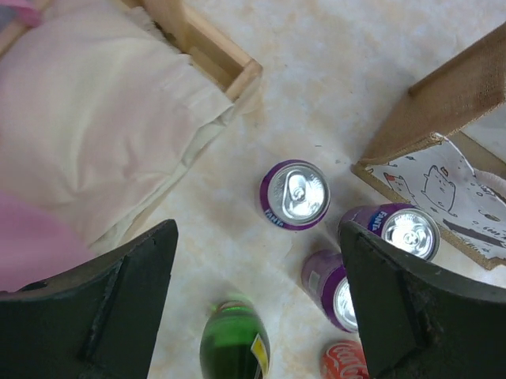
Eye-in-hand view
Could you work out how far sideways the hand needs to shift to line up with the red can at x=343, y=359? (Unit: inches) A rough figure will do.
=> right: 4
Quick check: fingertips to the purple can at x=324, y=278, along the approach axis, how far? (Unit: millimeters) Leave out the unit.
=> 40
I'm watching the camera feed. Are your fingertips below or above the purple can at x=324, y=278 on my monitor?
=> Above
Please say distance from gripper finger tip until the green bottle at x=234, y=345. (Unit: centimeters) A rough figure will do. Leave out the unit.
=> 16
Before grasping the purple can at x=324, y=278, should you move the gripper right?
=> Yes
